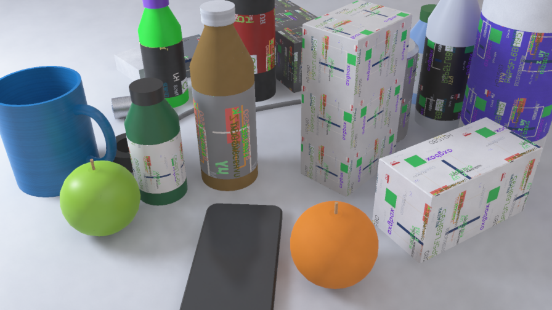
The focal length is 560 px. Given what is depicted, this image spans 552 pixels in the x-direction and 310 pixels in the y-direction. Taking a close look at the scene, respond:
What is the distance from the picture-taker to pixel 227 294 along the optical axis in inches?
17.10

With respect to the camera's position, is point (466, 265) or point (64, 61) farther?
point (64, 61)

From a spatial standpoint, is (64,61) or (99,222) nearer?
(99,222)

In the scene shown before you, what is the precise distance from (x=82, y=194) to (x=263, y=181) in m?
0.183

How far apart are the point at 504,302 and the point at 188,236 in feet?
0.886

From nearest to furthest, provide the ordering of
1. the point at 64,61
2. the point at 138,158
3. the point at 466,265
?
1. the point at 466,265
2. the point at 138,158
3. the point at 64,61

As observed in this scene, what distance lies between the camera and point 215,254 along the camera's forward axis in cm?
47.1

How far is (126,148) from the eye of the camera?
615 millimetres

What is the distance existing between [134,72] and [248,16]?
0.646 feet

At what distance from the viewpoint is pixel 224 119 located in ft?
1.674

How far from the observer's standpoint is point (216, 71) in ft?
1.594

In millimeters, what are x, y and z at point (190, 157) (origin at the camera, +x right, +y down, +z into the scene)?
(-94, 2, 608)

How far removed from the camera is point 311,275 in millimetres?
424

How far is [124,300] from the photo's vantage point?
0.442m

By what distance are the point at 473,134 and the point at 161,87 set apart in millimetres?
284

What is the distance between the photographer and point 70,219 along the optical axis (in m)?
0.475

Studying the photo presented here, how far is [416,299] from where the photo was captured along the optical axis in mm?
439

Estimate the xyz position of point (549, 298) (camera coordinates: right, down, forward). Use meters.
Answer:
(0.215, 0.113, 0.437)

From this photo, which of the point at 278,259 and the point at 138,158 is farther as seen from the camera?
the point at 138,158

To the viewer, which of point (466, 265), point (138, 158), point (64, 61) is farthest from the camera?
point (64, 61)

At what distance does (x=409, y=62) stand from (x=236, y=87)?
0.190m

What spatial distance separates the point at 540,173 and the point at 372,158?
17.9cm

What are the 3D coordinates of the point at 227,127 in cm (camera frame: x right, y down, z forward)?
(-4.5, -2.6, 51.5)
